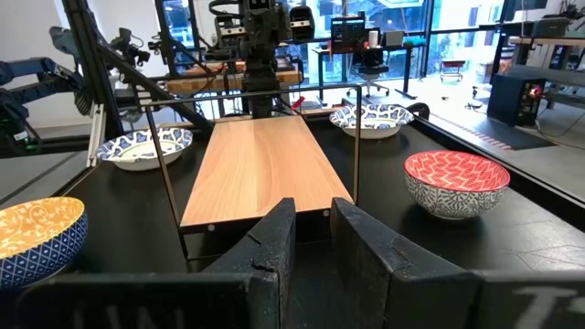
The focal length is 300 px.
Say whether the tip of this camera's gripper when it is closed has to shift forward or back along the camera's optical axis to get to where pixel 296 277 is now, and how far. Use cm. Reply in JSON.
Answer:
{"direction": "forward", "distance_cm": 20.6}

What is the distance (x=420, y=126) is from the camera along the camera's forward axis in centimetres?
72.8

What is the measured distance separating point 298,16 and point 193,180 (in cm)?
35.9

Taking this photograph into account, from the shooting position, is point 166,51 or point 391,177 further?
point 166,51

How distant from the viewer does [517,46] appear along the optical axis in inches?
136.28

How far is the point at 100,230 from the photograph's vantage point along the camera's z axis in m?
0.417

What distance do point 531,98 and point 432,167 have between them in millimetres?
3789

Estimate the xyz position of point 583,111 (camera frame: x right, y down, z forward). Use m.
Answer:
(3.493, -0.633, 3.513)

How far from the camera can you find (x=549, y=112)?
3588 mm

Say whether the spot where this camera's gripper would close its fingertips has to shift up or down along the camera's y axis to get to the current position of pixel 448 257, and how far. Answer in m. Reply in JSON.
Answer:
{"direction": "down", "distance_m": 0.083}

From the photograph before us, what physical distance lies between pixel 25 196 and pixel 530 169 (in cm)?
311.9

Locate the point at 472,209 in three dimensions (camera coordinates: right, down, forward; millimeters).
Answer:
(213, 53, 347)

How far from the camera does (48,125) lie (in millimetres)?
3845

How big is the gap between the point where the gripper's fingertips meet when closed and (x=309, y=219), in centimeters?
24.6

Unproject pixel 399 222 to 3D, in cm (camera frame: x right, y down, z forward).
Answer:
(14.2, 7.6, 38.6)

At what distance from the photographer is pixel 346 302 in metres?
0.281

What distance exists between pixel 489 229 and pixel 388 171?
19.2 cm

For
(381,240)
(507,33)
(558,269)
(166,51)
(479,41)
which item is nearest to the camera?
(381,240)

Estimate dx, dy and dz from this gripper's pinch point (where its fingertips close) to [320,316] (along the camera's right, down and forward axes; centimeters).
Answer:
(1.7, 12.0, 16.0)

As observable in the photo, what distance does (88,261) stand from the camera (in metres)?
0.358

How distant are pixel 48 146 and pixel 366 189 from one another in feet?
2.847

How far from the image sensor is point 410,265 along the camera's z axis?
0.062 metres

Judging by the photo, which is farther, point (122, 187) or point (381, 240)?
point (122, 187)

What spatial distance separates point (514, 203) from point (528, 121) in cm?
384.8

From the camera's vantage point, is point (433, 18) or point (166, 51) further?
point (433, 18)

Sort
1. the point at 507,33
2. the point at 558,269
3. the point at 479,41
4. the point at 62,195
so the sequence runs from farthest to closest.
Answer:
the point at 479,41, the point at 507,33, the point at 62,195, the point at 558,269

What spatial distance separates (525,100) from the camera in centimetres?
323.9
